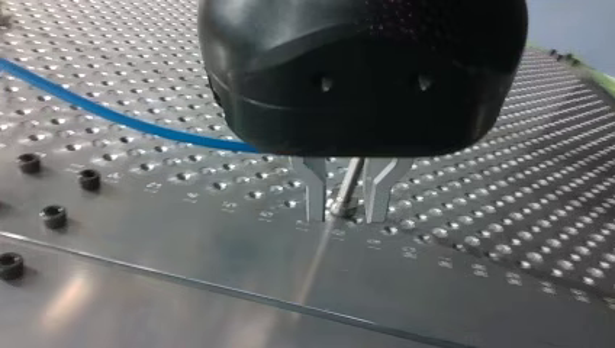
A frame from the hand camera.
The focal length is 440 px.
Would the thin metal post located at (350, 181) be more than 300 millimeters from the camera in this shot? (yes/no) no
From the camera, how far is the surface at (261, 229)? 223 millimeters
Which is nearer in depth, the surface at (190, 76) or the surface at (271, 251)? the surface at (271, 251)
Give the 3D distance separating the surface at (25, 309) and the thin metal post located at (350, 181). 156 millimeters
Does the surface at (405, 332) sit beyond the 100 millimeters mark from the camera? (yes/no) yes
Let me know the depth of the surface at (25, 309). 159 millimeters
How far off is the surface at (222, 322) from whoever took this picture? 176 millimeters
